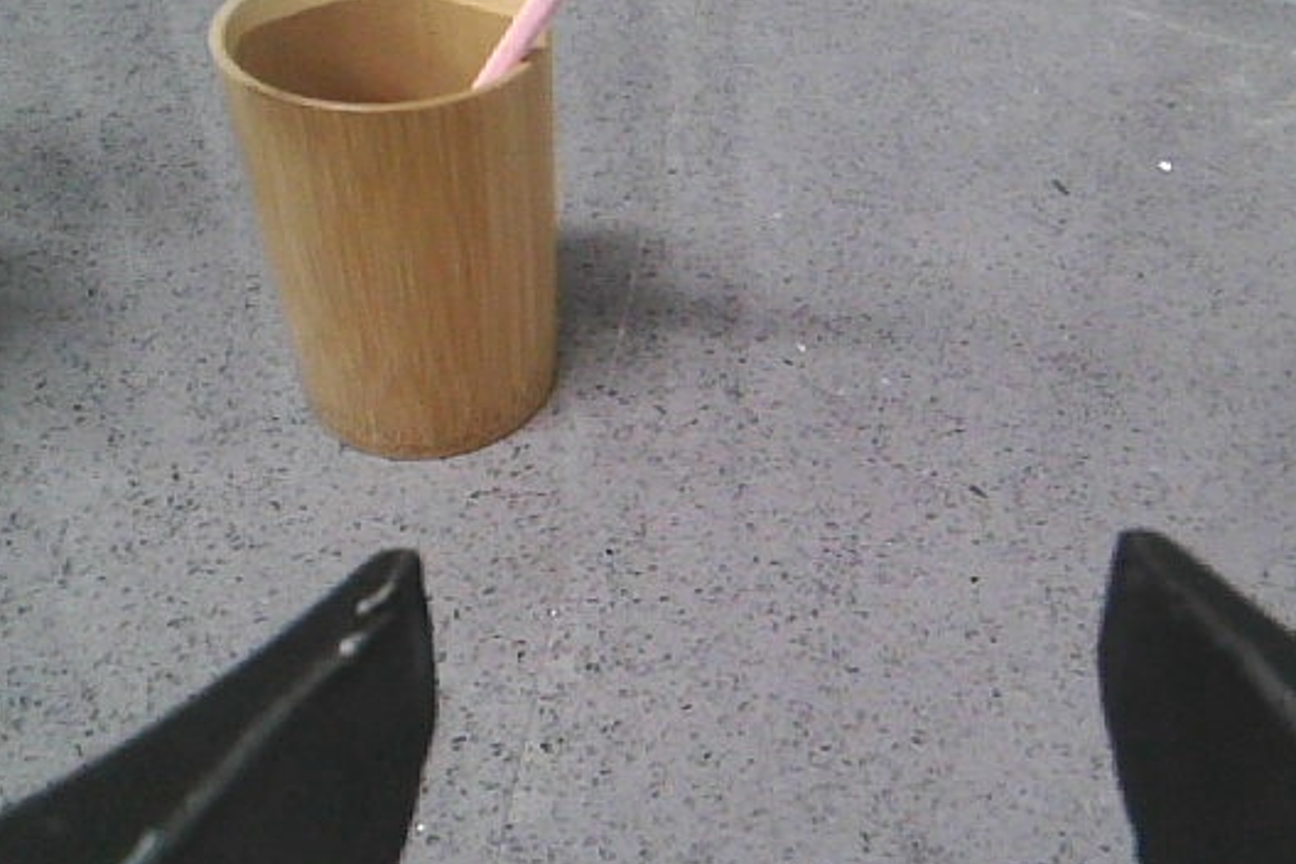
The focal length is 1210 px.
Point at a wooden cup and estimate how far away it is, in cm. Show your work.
Position in the image: (406, 182)
Endpoints: (263, 239), (552, 160)
Apparent size = √((552 − 263)² + (239 − 160)²) = 300 px
Real size ≈ 7.8 cm
Distance from the camera = focal length × real size / apparent size = 1210 × 7.8 / 300 = 31.5 cm
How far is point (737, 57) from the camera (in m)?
0.558
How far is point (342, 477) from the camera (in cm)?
36.1
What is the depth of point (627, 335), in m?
0.418
